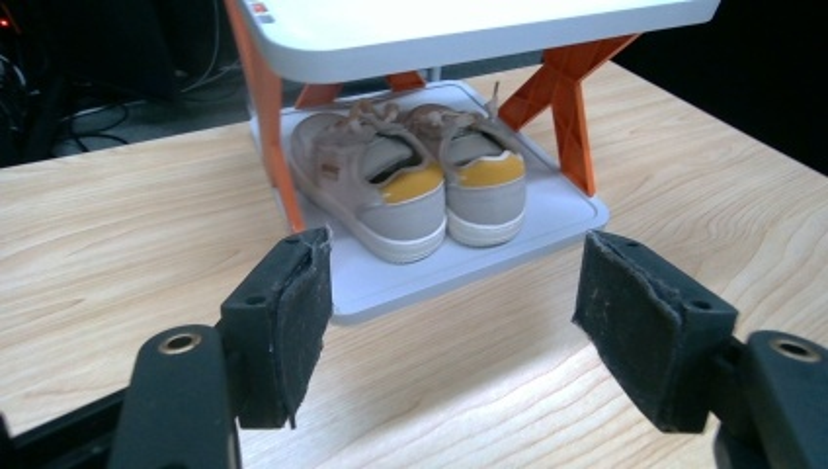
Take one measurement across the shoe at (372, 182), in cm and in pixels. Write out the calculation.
True size ≈ 8.6 cm
Endpoints: (330, 213), (423, 146)
Size in pixels = sqrt((423 - 330)^2 + (213 - 146)^2) = 115 px
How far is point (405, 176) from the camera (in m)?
0.269
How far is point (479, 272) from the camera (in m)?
0.296
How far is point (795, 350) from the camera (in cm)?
6.4
